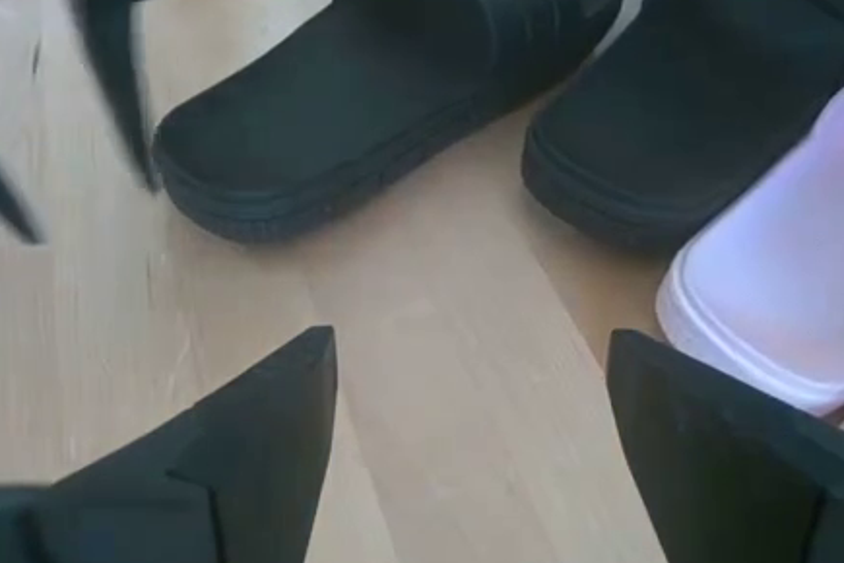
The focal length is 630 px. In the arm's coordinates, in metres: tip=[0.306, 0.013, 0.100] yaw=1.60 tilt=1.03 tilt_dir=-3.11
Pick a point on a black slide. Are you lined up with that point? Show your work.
Black slide: pixel (385, 66)
Going straight down, the gripper lands at: (456, 540)
Gap right in the picture ≈ -0.031 m
Gap up in the picture ≈ 0.209 m
Picture right, in the arm's axes = (cos(yaw), sin(yaw)) = (cos(1.60), sin(1.60)) = (-0.029, 1.000)
Picture up, in the arm's axes = (-sin(yaw), cos(yaw)) = (-1.000, -0.029)
Move = gap right × picture right + gap up × picture up = -0.031 × (-0.029, 1.000) + 0.209 × (-1.000, -0.029) = (-0.208, -0.037) m
New position = tip + move = (0.306, 0.013) + (-0.208, -0.037) = (0.098, -0.024) m
Length of the move = √((-0.208)² + (-0.037)²) = 0.211 m
Lined up (within 0.02 m)? 0.211 ≥ 0.02, so no
